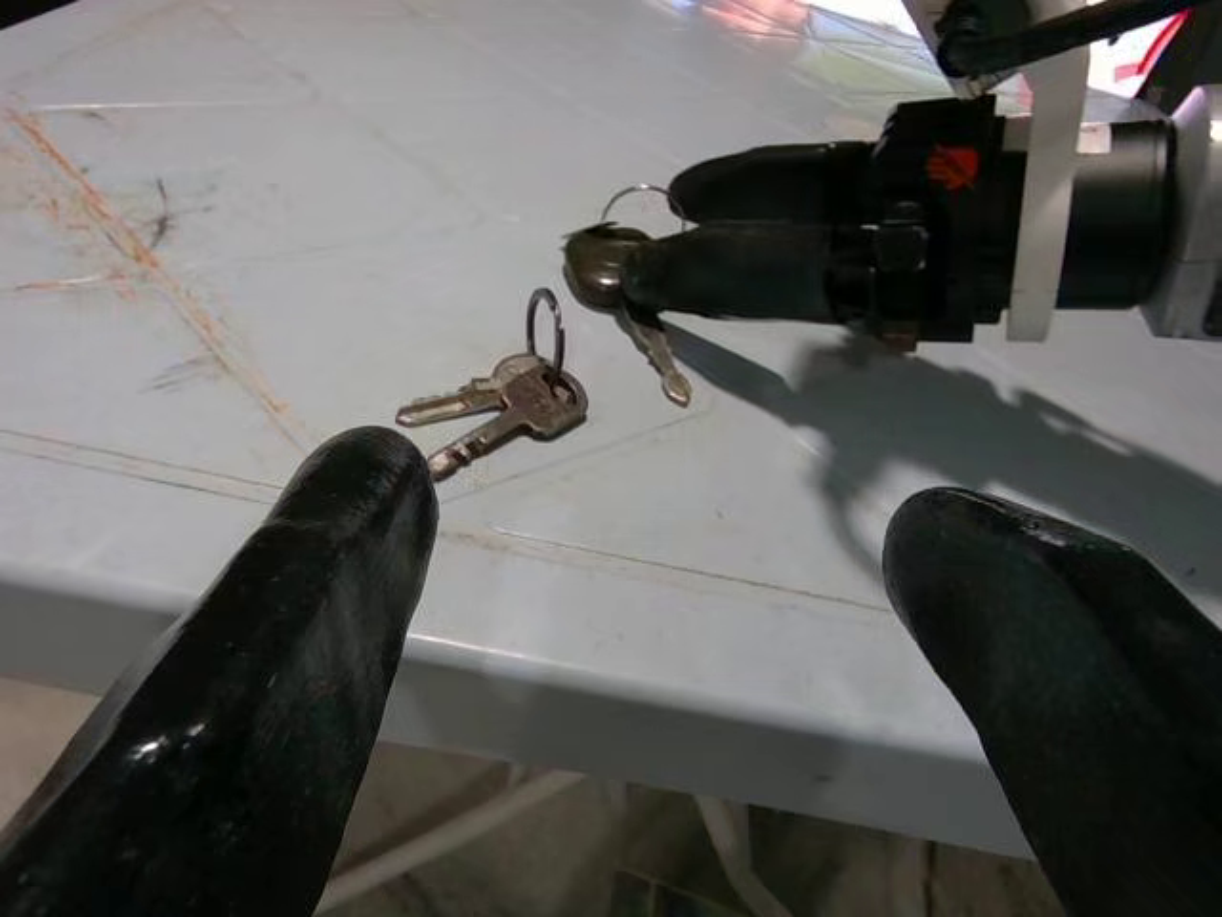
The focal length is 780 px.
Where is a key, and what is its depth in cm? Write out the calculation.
Pixel: (478, 396)
Edges: (409, 426), (544, 363)
Size in pixels = sqrt((544 - 409)^2 + (426 - 363)^2) = 149 px
Real size ≈ 4.0 cm
Depth = focal length * real size / size in pixels = 780 * 4.0 / 149 = 20.9 cm
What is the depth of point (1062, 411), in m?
0.255
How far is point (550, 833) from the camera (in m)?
0.817
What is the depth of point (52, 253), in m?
0.206
